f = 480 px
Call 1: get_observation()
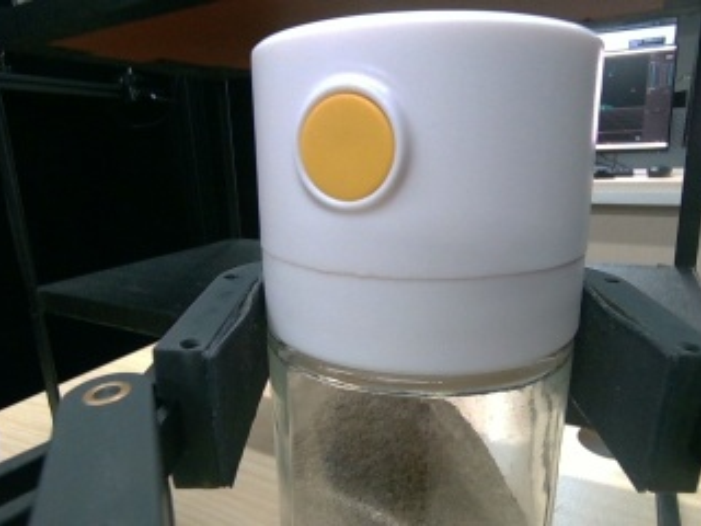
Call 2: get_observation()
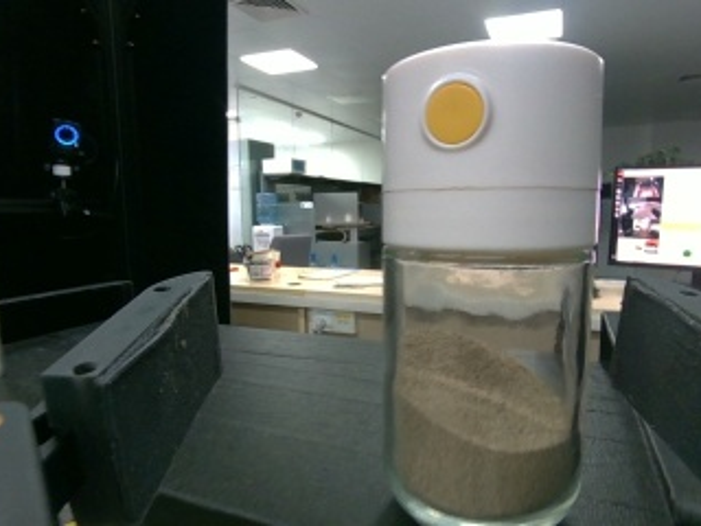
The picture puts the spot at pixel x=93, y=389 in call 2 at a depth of 6.4 cm.
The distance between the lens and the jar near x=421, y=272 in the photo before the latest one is 6.8 cm.
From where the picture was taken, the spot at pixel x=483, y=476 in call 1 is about 7.6 cm away.
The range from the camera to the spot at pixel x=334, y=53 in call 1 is 6.4 cm.
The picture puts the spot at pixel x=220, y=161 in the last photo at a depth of 128.6 cm.
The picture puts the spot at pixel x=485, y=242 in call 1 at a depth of 6.7 cm.
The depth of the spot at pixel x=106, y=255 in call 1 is 130.0 cm.
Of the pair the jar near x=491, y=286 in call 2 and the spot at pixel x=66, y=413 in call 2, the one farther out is the jar near x=491, y=286 in call 2.
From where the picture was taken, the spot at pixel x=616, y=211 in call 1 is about 128.1 cm away.
